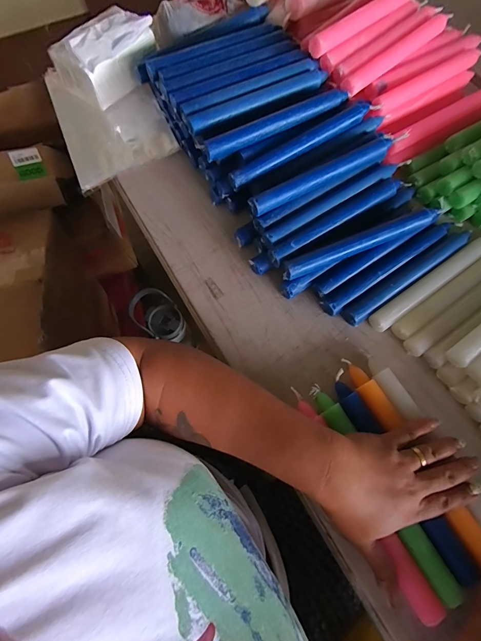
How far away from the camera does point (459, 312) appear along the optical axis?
0.365 metres

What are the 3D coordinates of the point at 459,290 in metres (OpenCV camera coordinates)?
(0.260, -0.036, 0.376)

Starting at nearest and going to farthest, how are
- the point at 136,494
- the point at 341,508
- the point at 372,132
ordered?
the point at 136,494
the point at 341,508
the point at 372,132

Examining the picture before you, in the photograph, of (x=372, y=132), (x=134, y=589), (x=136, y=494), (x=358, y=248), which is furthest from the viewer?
(x=372, y=132)

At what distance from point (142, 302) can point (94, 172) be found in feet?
1.519

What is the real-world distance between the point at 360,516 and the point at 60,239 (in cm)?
69.6

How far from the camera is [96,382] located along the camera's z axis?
0.250 metres

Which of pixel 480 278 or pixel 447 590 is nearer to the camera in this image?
pixel 447 590

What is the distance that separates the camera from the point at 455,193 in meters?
0.400

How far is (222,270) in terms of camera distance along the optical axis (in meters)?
0.404

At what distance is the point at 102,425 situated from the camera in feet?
0.788

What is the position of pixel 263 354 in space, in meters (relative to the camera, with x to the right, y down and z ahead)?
(0.026, 0.040, 0.367)

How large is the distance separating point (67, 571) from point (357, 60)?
601 millimetres

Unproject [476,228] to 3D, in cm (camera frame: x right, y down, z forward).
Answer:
(30.9, -12.0, 41.5)

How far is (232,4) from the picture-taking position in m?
0.492

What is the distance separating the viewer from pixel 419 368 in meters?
0.360

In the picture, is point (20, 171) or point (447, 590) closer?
point (447, 590)

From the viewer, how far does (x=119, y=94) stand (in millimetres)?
492

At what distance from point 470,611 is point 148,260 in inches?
53.00

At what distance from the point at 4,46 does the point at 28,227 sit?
58.35 inches

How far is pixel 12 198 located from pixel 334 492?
73.9 centimetres

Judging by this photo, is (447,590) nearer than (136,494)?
No

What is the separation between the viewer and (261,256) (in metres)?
0.391
